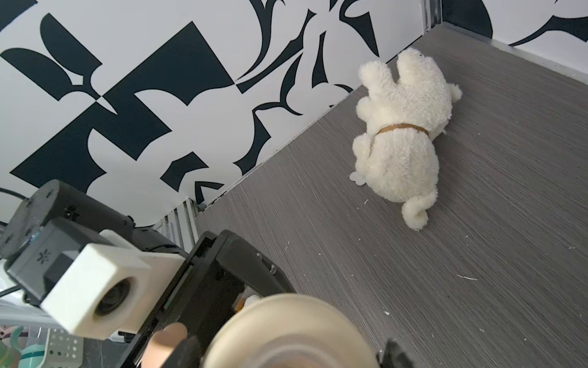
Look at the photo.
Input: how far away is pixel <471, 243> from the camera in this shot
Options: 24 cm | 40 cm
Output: 40 cm
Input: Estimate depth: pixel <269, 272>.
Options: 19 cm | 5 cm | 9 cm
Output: 19 cm
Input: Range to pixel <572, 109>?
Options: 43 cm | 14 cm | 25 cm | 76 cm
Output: 43 cm
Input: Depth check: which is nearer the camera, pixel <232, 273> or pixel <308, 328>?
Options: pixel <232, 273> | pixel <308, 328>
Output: pixel <308, 328>
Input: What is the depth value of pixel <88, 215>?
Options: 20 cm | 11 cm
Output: 20 cm
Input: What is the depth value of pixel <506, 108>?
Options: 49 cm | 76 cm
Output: 49 cm
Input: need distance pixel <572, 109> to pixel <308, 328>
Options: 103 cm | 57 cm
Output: 57 cm
